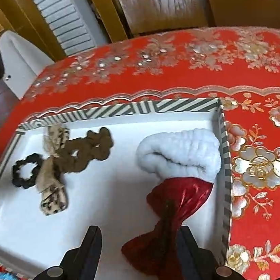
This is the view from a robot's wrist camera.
For the point at (194, 253) versus the point at (98, 190), closer to the camera is the point at (194, 253).
From the camera's viewpoint, the closer of the red velvet bow at (167, 230) and the point at (79, 181) is the red velvet bow at (167, 230).
The estimated depth of the point at (197, 139) from the camera is 20 centimeters.
Along the camera's viewing axis, the point at (255, 155) is 21 centimeters out.
The 3D distance between the red velvet bow at (167, 230) and the point at (255, 155) comes to 13 centimeters.
In the real scene, the point at (59, 135) and the point at (194, 253) are separated by 25 centimeters, point to point.
Ranking the point at (59, 135) and the point at (196, 267) by depth, the farther comes out as the point at (59, 135).
